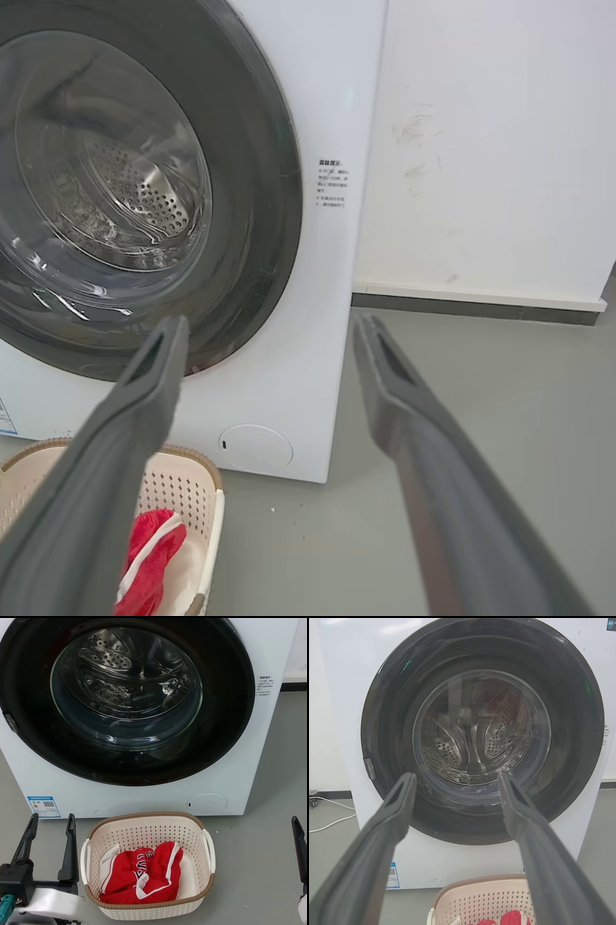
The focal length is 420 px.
Prompt: Of the two, the washing machine door at [255, 171] and the white wall panel at [529, 146], which one is farther back?
Response: It would be the white wall panel.

Prompt: Distance to pixel [537, 218] exceeds distance to pixel [101, 562] by how much (mm)?
Response: Around 959 mm deeper.

Prompt: Which would the camera see as farther away: pixel [461, 67] or pixel [161, 101]?
Response: Pixel [461, 67] is deeper.

Prompt: What is the depth value of pixel [362, 548] (mm)?
Response: Around 618 mm.

Prompt: Along the viewing direction, how far away is pixel [240, 515] (mm)?
Response: 643 mm.

Prompt: Could you work out the distance between the washing machine door at [255, 171] and the white wall panel at [529, 146] (mm)?
Response: I get 786 mm.

